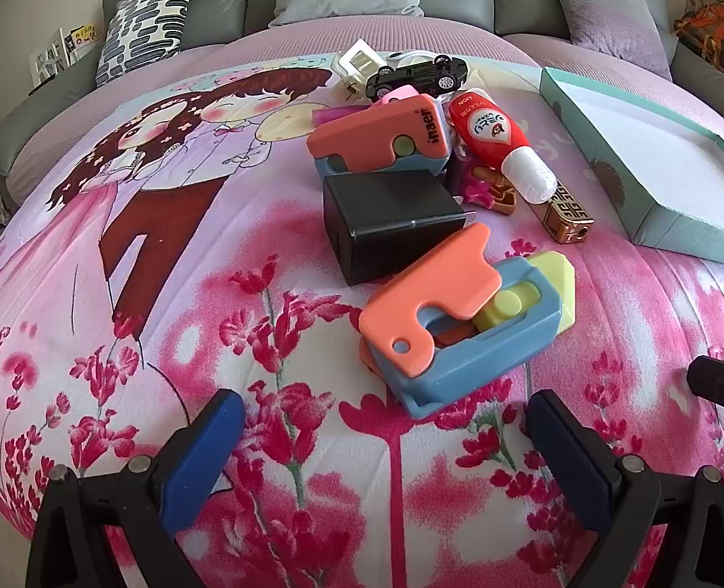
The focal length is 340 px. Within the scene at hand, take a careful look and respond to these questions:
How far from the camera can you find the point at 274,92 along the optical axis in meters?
0.276

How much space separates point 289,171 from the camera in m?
0.190

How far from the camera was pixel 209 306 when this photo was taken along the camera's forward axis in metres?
0.134

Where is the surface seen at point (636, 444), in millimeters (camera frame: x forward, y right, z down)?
(82, 100, 56)

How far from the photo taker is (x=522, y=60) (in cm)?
42.3

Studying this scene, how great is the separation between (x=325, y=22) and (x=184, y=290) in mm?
762

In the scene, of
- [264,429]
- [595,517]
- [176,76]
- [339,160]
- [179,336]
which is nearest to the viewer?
[595,517]

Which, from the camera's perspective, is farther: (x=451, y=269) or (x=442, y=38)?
(x=442, y=38)

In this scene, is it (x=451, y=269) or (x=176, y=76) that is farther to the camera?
(x=176, y=76)

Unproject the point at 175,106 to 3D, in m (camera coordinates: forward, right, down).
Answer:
(0.291, -0.214, -0.211)

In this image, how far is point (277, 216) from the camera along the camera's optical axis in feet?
0.542

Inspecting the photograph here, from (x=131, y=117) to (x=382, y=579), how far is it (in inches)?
19.23

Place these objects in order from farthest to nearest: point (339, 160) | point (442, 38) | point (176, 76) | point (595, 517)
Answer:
point (176, 76)
point (442, 38)
point (339, 160)
point (595, 517)

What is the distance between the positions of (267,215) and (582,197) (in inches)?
7.39

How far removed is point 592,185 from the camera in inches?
6.93

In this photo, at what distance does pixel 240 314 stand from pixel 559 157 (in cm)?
22.8

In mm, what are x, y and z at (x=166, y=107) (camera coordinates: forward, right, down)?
(296, -233, -217)

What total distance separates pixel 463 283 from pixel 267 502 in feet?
0.315

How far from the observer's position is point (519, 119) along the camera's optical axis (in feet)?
0.757

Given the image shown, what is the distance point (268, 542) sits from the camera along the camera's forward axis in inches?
3.00

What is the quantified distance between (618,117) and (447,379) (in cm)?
36.6

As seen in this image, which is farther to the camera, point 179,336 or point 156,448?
point 179,336

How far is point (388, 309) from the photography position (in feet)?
0.336
